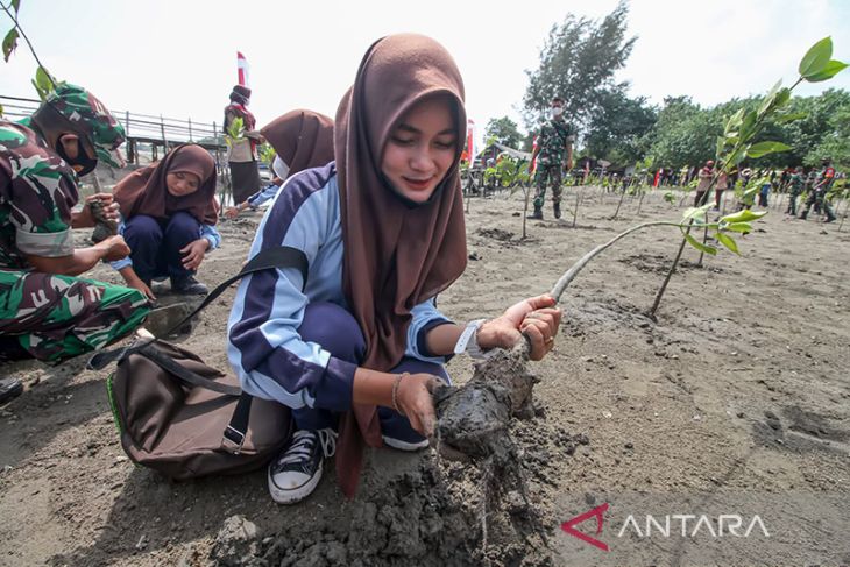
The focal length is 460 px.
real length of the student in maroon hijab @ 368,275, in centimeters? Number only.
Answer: 92.6
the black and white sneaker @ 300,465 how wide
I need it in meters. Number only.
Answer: 0.096
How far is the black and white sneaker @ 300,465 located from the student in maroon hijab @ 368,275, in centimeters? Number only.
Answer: 41.0
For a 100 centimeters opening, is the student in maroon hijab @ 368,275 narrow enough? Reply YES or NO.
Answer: YES
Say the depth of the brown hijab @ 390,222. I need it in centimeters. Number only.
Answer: 92.6
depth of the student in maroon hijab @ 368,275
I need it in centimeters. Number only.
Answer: 91.2
